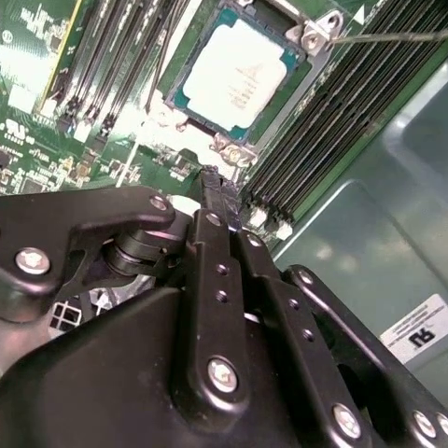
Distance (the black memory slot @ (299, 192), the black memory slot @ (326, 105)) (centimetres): 5
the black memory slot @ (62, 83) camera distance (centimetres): 19
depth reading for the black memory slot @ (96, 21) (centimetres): 18
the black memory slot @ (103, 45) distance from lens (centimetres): 19
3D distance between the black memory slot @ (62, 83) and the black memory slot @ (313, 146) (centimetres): 14
